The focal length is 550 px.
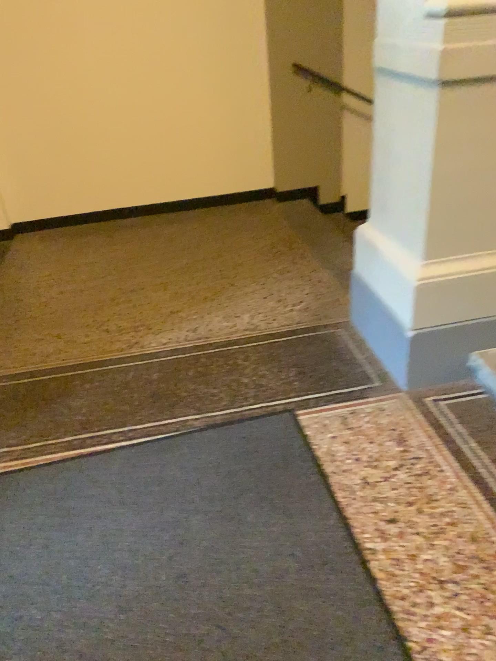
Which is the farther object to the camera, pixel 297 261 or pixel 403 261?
pixel 297 261

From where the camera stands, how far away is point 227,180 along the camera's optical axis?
15.0 feet

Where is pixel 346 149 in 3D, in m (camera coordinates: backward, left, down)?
(-4.57, -0.82, -1.44)

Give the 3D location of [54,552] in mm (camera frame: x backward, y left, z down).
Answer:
(-1735, 608, 724)

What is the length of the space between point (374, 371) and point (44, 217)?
3176mm

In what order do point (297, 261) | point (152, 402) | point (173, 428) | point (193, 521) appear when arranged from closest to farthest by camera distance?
point (193, 521) < point (173, 428) < point (152, 402) < point (297, 261)

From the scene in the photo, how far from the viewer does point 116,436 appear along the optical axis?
2193 mm

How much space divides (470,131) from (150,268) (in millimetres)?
2287

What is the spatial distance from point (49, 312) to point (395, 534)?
91.6 inches

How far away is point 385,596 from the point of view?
1510 millimetres

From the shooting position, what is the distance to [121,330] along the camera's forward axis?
9.64 feet

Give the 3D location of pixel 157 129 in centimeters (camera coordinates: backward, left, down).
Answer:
(-426, 69, -150)

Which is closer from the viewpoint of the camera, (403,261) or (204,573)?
(204,573)

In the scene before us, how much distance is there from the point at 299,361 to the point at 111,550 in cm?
118

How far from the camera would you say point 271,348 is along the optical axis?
8.71ft

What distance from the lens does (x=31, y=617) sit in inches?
61.5

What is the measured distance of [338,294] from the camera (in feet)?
10.1

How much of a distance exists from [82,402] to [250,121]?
2.87 m

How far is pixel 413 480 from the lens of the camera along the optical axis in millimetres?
1856

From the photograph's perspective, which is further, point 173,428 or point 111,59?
point 111,59

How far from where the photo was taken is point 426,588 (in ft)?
4.99

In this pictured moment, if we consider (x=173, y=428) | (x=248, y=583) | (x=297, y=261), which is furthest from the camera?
(x=297, y=261)

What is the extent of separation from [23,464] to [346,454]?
4.00ft
